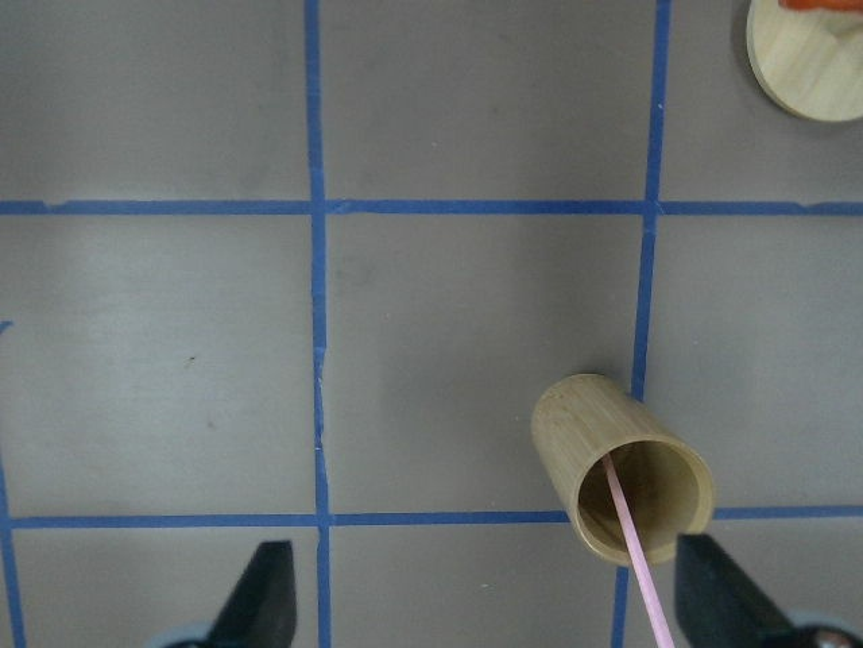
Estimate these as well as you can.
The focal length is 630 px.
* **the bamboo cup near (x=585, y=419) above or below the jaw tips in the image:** above
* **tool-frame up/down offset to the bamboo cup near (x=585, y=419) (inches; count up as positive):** -1.0
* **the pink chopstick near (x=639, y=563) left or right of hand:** right
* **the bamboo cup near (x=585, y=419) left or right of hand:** right
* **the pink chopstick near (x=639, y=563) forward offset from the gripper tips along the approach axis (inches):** 7.2
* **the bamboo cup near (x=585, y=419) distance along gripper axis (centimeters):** 22.7
